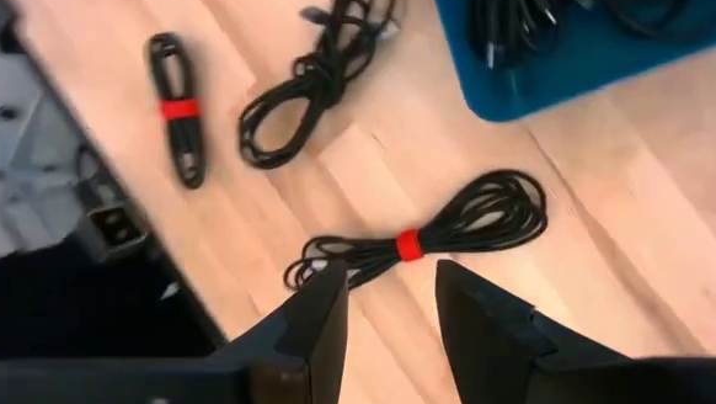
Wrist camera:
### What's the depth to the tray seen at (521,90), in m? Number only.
0.25

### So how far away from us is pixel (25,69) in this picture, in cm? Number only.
42

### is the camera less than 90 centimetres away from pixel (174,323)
Yes

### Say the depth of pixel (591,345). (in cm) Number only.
6

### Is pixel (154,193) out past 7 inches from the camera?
Yes

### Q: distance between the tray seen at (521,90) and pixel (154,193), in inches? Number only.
13

